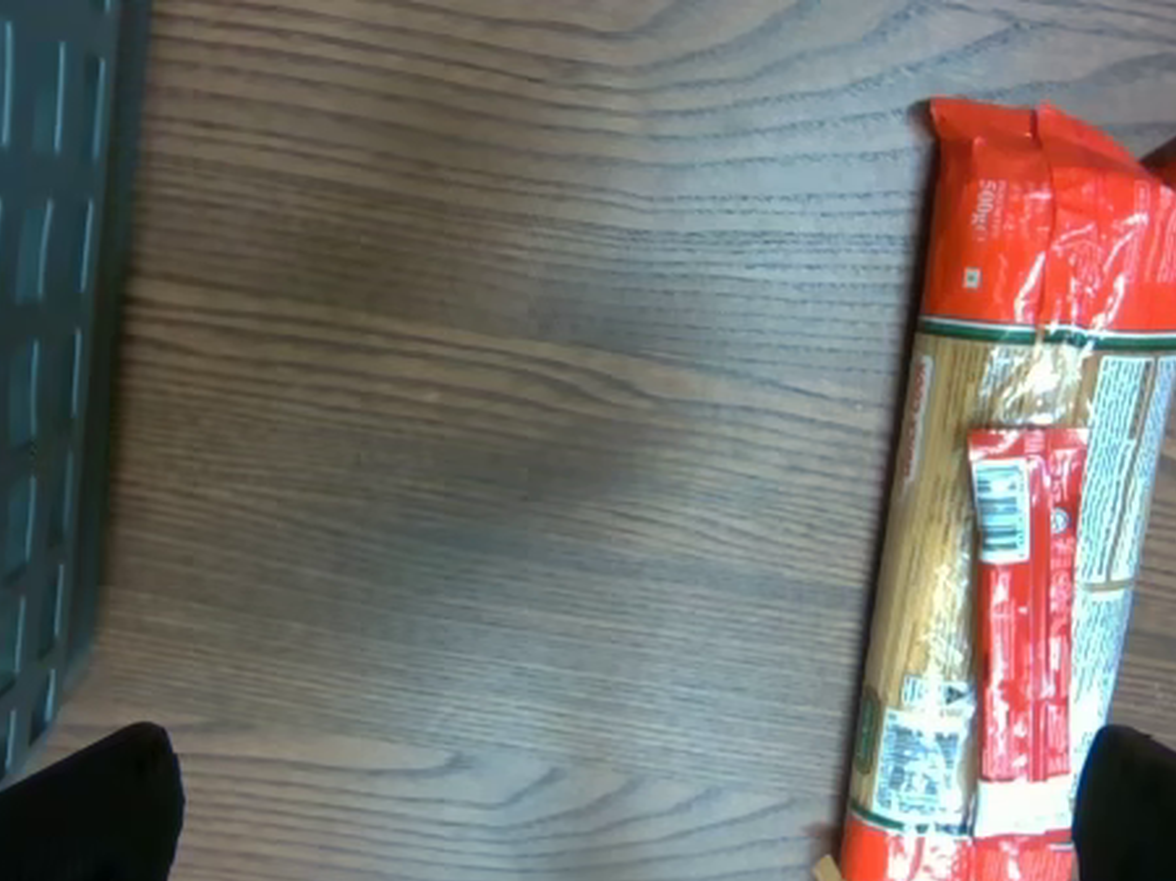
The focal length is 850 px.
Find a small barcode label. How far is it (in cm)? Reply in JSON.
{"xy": [996, 474], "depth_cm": 25.7}
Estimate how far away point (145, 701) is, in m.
0.323
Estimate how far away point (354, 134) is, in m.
0.267
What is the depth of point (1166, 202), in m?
0.241
